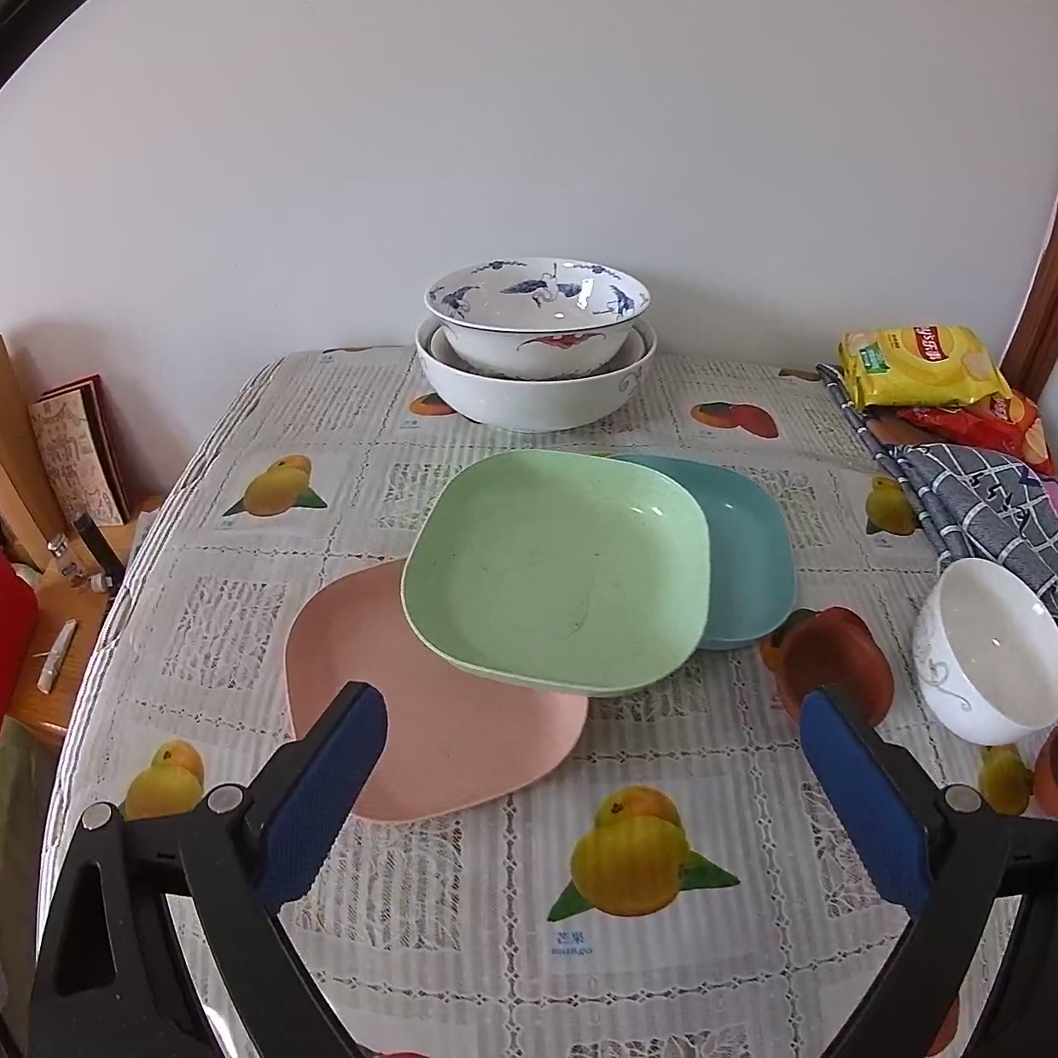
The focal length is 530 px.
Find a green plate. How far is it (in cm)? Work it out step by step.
Position in the image: (551, 570)
Endpoints: (413, 546), (709, 595)
Size in pixels = sqrt((709 - 413)^2 + (595 - 546)^2) = 300 px
Physical size ≈ 14.3 cm
Depth = focal length * physical size / size in pixels = 530 * 14.3 / 300 = 25.3 cm
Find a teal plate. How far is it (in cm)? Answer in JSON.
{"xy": [751, 547], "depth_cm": 33.3}
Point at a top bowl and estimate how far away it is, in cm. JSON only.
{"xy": [527, 316], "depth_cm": 45.5}
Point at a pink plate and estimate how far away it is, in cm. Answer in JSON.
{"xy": [466, 740], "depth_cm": 23.4}
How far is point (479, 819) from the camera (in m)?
0.212
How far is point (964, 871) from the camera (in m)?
0.048
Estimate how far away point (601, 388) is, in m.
0.355
